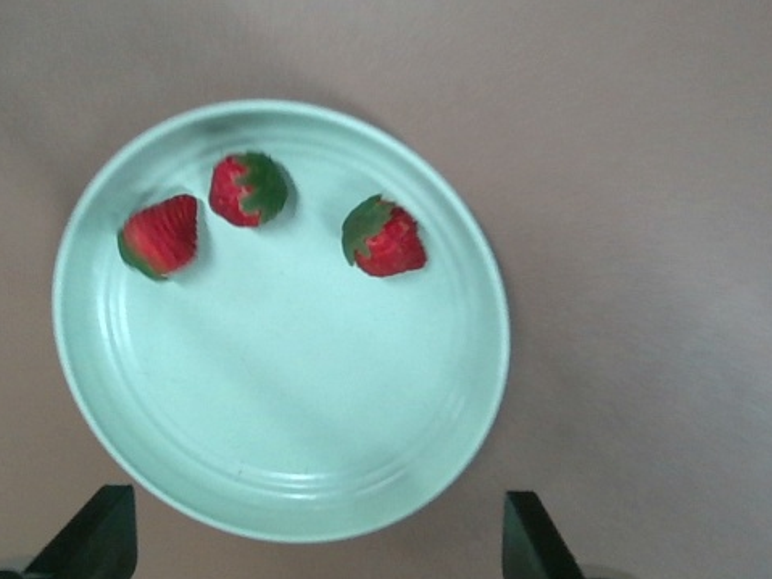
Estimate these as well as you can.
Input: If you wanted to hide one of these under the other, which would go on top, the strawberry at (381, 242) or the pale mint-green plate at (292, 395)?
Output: The pale mint-green plate
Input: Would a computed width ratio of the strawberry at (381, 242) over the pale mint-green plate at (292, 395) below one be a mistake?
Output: No
